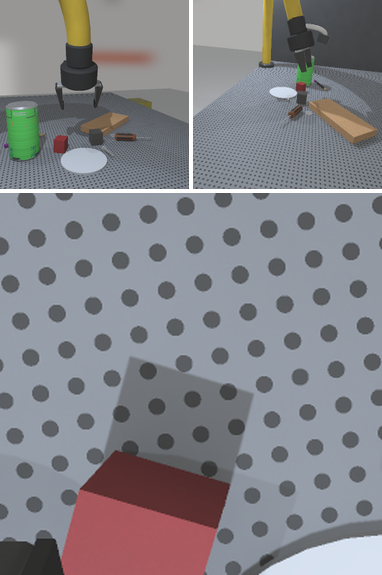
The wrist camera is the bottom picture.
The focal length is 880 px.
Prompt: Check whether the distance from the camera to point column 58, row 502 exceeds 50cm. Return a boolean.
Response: false

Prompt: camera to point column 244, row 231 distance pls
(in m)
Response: ~0.19m

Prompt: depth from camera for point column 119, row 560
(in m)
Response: ~0.17m

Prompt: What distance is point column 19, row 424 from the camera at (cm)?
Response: ~20cm

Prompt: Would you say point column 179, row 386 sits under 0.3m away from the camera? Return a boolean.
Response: true

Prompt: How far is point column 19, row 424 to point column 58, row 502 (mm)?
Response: ~19mm

